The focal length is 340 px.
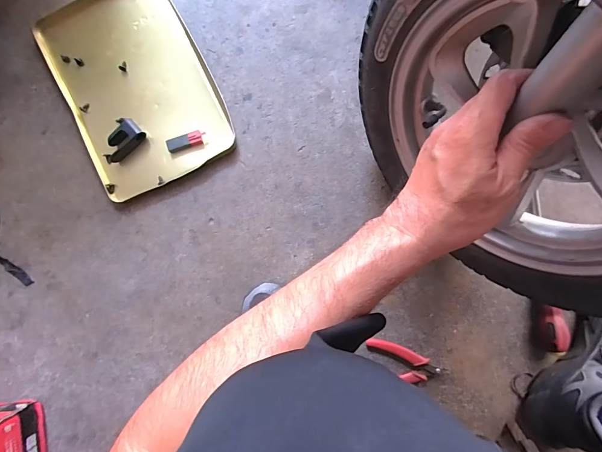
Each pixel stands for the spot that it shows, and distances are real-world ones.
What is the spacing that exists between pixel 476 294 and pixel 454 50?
13.65 inches

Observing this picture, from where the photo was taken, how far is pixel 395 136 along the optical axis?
0.41 m

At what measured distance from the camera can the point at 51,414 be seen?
512 mm

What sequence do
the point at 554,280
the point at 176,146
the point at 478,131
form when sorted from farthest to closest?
the point at 176,146, the point at 554,280, the point at 478,131

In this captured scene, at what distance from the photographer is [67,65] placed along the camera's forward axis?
1.710 ft

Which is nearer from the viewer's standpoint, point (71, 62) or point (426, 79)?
point (426, 79)

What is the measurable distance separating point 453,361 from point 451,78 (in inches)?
15.59

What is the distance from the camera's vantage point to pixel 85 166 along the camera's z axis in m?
0.52

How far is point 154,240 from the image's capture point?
0.52 metres

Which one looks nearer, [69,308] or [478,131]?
[478,131]

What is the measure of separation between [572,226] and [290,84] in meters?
0.40

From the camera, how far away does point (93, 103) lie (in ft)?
1.72

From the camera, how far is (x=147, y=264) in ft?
1.69

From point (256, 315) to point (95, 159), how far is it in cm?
42.4

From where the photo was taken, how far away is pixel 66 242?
1.695ft

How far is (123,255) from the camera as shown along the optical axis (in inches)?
20.34

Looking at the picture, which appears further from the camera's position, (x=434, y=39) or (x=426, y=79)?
(x=426, y=79)

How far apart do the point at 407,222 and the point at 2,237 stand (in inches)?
23.32

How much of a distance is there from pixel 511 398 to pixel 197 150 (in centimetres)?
59.8

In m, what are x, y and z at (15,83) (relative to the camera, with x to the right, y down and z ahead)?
(-0.443, -0.220, 0.530)

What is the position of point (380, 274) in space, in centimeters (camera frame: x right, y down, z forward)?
(5.4, 3.3, 23.5)

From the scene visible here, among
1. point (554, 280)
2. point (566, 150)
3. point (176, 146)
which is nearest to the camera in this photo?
point (566, 150)

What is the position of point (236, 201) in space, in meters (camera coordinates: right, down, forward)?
(-0.097, -0.037, 0.517)
